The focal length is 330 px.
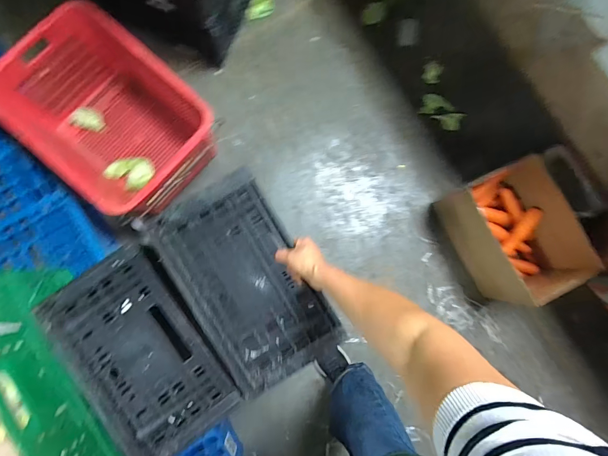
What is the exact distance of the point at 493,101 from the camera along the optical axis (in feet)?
4.61

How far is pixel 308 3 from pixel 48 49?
0.93 m

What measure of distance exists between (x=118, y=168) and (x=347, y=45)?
100.3 cm

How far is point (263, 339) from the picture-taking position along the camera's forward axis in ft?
2.08

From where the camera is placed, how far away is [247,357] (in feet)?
2.09

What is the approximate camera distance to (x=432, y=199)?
50.58 inches

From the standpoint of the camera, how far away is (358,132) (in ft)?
4.29

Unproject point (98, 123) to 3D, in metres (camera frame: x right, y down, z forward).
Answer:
(-0.787, -0.402, 1.268)

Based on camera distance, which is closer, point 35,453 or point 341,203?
point 35,453

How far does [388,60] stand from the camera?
1.35 m

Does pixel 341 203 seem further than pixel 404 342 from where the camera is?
Yes

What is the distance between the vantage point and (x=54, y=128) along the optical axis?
120.1 centimetres

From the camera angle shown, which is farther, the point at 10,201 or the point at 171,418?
the point at 10,201

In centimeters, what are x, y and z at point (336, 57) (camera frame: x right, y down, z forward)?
(13.0, -67.2, 130.4)

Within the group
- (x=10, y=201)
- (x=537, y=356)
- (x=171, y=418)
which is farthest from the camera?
(x=537, y=356)

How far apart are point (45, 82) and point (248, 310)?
3.629 ft

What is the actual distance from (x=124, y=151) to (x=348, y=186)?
88.6 centimetres

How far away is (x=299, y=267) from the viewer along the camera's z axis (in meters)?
0.57

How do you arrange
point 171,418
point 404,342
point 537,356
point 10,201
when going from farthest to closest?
point 537,356, point 10,201, point 171,418, point 404,342

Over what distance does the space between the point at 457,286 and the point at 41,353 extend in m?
1.29

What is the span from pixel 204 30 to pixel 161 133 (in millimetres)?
406

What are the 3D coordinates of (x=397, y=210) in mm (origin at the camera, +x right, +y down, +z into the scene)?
(366, -69, 1288)

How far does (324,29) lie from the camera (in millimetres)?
1313
